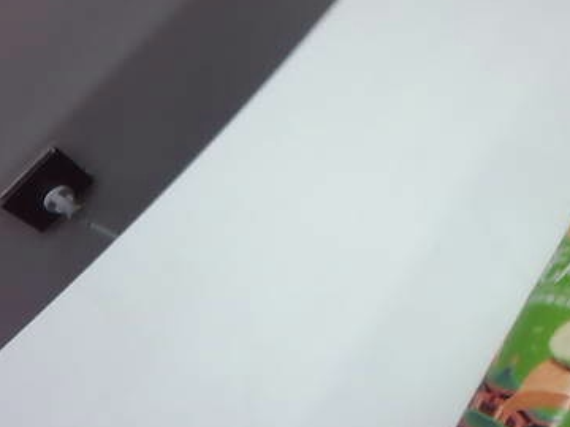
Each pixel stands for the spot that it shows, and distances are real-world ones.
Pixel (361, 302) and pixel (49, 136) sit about fifty-four centimetres from each other.
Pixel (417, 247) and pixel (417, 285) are two centimetres apart.
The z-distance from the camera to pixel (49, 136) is eighty centimetres.
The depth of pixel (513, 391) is twenty-eight centimetres.
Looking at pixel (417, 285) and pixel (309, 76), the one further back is pixel (309, 76).
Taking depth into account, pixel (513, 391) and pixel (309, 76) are twenty-four centimetres apart.
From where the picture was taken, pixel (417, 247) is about thirty-eight centimetres away.
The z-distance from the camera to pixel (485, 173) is thirty-nine centimetres.
